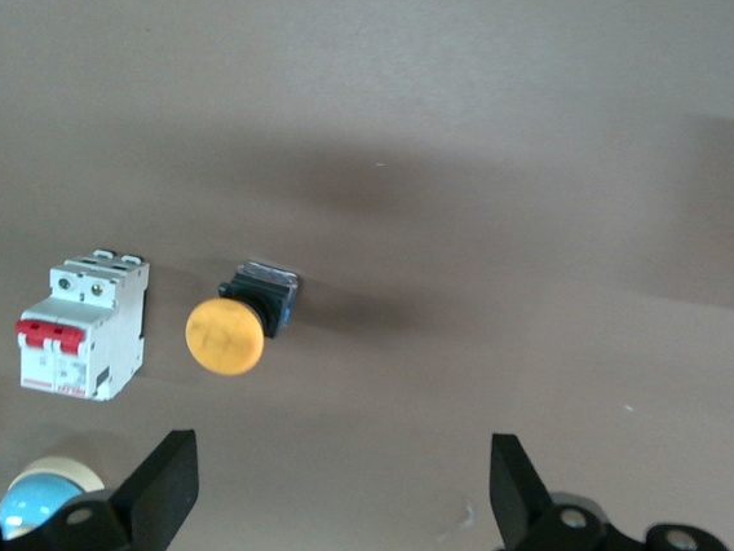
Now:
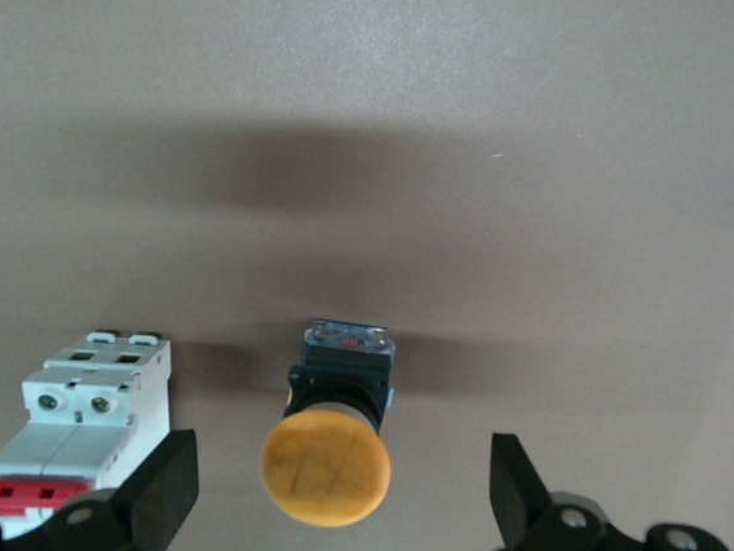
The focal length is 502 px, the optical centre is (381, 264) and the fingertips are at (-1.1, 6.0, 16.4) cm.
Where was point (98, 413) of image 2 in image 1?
[95, 295]
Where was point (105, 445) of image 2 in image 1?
[96, 314]
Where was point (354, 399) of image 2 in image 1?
[255, 305]
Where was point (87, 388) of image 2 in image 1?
[89, 278]
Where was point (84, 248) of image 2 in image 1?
[100, 193]
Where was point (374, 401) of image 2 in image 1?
[268, 310]
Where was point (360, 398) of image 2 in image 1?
[260, 306]
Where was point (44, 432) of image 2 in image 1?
[60, 302]
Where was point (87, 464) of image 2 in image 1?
[84, 321]
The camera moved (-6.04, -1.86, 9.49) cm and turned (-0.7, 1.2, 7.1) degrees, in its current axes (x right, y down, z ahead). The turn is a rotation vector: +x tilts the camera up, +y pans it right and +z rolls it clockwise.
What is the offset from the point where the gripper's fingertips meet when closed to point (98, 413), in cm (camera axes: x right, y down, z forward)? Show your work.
Same point in image 1: (95, 295)
Lens distortion: small
Without the rotation = (95, 295) rotated by (0.7, -1.2, -7.1) degrees = (87, 325)
Parallax in y = 325 − 413 = -88 px
Pixels from centre = 325 − 264 = 61 px
Depth = (focal length × move down − pixels from centre × move ahead) / parallax = (502 × (-1.86) − 61 × 9.49) / (-88) = (-933.72 − 578.89) / (-88) = -1512.61 / (-88) = 17.2 cm
Right of the camera = (x − centre x) × depth / focal length = (98 − 381) × 17.2 / 502 = -9.7 cm
Down from the camera = (y − centre y) × depth / focal length = (413 − 264) × 17.2 / 502 = 5.1 cm
From the fingertips = (right, down, depth) − fingertips = (-9.7, 5.1, 17.2) − (-1.1, 6.0, 16.4) = (-8.6, -0.9, 0.8) cm
Between the fingers? no
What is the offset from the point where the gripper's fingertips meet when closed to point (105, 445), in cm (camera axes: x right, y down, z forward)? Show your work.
Same point in image 1: (96, 314)
Lens distortion: small
Without the rotation = (96, 314) rotated by (0.7, -1.2, -7.1) degrees = (91, 344)
Parallax in y = 344 − 445 = -101 px
Pixels from centre = 344 − 264 = 80 px
Depth = (focal length × move down − pixels from centre × move ahead) / parallax = (502 × (-1.86) − 80 × 9.49) / (-101) = (-933.72 − 759.2) / (-101) = -1692.92 / (-101) = 16.8 cm
Right of the camera = (x − centre x) × depth / focal length = (105 − 381) × 16.8 / 502 = -9.2 cm
Down from the camera = (y − centre y) × depth / focal length = (445 − 264) × 16.8 / 502 = 6.1 cm
From the fingertips = (right, down, depth) − fingertips = (-9.2, 6.1, 16.8) − (-1.1, 6.0, 16.4) = (-8.1, 0.1, 0.4) cm
Between the fingers? no
